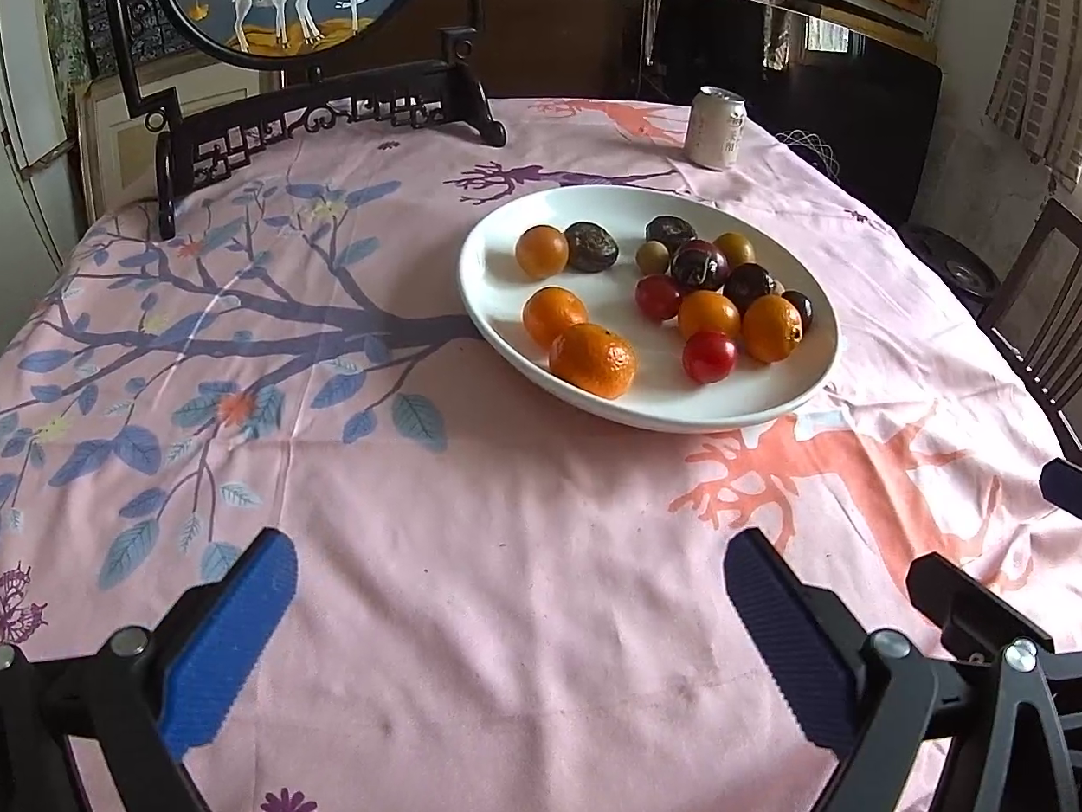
1. With two side-by-side cameras at this spot, which would have the smaller pixel offset between views: the small red fruit near <707, 356> or the can near <717, 113>?
the can
2. The can near <717, 113> should sit in the middle of the final image. Adding canvas is not allowed, only trimming: which side, right or left?
left
3. Would the small red fruit near <707, 356> be in the half of this photo touching the neighbouring image if the neighbour went on the left?
no
4. After a quarter turn to the right, which edge would the can near <717, 113> be closer to, the bottom or top?
bottom
